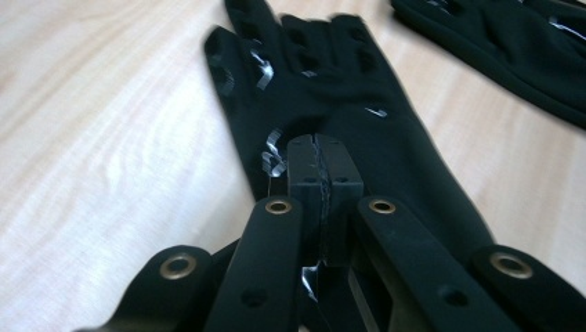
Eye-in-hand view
How far into the scene is point (505,172), counting from the camera in metres? Roughly 0.162 meters.
How far into the scene is point (369,140), counting from the camera in metres? Roughly 0.155 meters.
How far into the scene is point (109,13), counting from the camera in metres? Roughly 0.169 meters.
